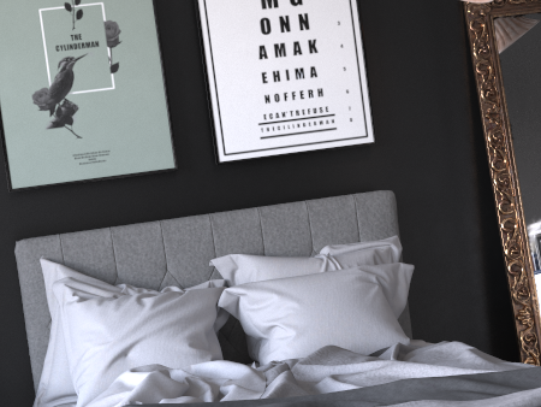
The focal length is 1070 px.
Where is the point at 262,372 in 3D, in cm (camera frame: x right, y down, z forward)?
(-3, 60, 377)

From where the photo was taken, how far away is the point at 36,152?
190 inches

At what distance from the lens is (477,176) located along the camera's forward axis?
534 centimetres

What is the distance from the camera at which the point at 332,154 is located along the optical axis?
5185mm

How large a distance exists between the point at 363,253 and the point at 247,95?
3.01 ft

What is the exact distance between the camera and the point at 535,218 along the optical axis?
527cm

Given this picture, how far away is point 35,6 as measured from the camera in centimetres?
485

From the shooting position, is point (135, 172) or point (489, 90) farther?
point (489, 90)

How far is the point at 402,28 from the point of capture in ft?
17.3

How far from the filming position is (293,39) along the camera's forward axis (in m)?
5.10

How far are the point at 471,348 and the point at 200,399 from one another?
109cm

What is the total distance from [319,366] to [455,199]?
180 centimetres

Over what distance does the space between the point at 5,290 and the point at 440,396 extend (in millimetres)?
2472

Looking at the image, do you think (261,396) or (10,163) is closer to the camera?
(261,396)

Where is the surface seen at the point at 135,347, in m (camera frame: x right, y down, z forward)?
(-0.54, 0.57, 4.21)

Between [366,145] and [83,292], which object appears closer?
[83,292]

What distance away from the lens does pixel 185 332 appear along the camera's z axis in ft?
14.1

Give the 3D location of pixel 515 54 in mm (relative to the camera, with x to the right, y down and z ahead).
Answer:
(1184, -719, 5343)

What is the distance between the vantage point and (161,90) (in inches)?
195

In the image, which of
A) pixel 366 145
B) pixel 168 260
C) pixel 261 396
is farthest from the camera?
pixel 366 145

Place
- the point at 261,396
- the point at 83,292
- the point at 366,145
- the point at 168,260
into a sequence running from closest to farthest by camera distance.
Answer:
the point at 261,396 → the point at 83,292 → the point at 168,260 → the point at 366,145

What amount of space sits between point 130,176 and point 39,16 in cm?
84

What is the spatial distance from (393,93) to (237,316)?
142 centimetres
